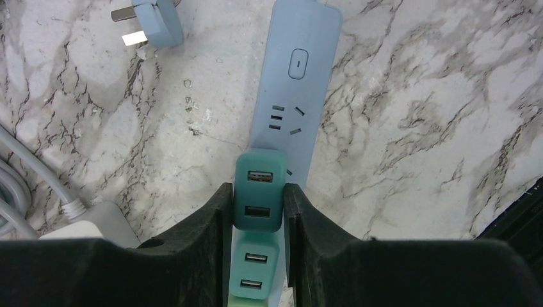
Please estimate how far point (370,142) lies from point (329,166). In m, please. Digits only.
0.037

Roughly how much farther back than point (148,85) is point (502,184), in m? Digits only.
0.032

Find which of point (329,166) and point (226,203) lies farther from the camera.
point (329,166)

